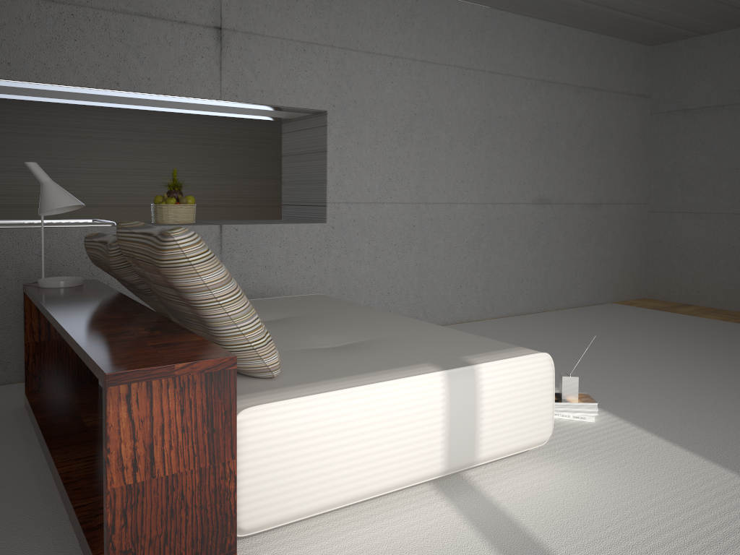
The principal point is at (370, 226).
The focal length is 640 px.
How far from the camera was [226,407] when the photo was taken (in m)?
2.04

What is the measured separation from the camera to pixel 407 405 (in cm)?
249

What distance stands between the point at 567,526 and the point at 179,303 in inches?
66.8

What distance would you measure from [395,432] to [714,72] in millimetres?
6682

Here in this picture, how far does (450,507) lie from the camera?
2539 mm

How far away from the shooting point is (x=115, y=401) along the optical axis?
73.0 inches

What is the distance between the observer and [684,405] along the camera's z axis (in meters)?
3.83

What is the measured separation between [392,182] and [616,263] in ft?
11.4

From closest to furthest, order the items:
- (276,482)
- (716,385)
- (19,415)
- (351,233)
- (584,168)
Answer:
(276,482) → (19,415) → (716,385) → (351,233) → (584,168)

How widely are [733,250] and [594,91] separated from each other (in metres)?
2.36

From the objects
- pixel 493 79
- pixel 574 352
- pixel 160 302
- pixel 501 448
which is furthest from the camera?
pixel 493 79

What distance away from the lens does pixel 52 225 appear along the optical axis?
172 inches

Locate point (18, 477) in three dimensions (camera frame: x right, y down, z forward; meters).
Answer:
(-1.53, 1.09, 2.78)

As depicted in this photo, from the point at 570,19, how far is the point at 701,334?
3.44m

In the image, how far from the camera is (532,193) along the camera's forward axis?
683 centimetres

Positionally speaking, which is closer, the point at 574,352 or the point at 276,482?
the point at 276,482

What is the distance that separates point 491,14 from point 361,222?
257 cm

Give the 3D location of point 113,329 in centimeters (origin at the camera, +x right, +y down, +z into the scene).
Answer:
(-98, 39, 244)

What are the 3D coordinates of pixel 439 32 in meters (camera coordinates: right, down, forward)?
(0.65, -1.83, 6.04)

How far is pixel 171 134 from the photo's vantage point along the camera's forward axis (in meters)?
8.74

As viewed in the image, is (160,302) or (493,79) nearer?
(160,302)

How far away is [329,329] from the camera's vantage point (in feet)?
11.3
